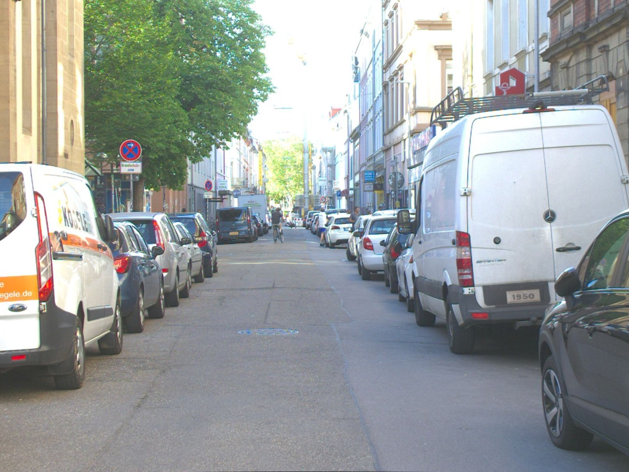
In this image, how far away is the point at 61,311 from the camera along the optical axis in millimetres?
10937

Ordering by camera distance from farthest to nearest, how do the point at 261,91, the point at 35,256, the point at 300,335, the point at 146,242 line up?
the point at 261,91 → the point at 146,242 → the point at 300,335 → the point at 35,256

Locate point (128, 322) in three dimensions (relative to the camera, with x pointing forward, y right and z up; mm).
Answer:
(14458, -1994, -927)

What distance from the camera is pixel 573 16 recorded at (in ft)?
89.8

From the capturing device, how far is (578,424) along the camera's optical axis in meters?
8.49

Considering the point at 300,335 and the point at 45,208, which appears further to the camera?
the point at 300,335

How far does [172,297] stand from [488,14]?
924 inches

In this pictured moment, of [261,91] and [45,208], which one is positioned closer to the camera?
[45,208]

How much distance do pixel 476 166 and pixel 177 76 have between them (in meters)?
30.7

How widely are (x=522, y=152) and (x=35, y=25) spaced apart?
23.9 metres

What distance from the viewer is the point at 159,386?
1185cm

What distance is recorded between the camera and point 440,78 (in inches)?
2304

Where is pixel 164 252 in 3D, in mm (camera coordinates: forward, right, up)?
(19165, -2137, -230)

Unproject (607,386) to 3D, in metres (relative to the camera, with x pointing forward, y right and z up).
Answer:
(7.46, 1.62, -0.83)

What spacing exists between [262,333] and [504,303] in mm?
4112

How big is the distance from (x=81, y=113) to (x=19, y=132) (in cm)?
809

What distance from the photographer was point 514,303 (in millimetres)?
13874

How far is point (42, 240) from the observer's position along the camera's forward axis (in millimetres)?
10773

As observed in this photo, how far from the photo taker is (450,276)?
15.7m

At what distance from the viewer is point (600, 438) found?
8501mm

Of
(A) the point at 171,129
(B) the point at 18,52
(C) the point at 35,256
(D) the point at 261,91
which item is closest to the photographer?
(C) the point at 35,256

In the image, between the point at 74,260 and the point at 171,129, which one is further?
the point at 171,129

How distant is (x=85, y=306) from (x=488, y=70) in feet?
101
